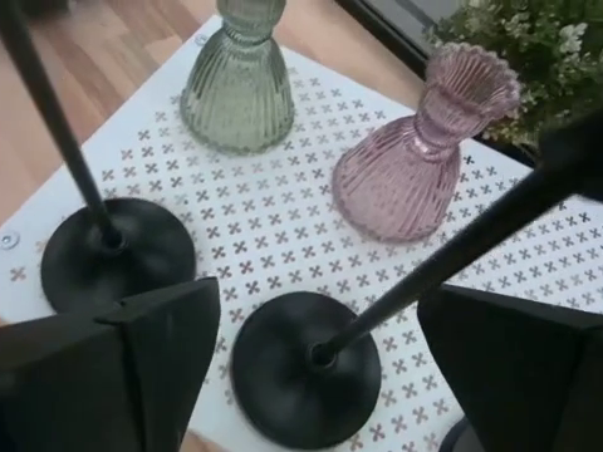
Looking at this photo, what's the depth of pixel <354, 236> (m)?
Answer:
0.224 metres
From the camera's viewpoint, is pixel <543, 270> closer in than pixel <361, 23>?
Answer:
yep
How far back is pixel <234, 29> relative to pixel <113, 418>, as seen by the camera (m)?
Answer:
0.126 metres
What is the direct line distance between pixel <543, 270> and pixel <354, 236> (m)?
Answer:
0.112 metres
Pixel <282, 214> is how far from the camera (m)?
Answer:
0.221 metres
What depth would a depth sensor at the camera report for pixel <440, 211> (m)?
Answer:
0.218 metres
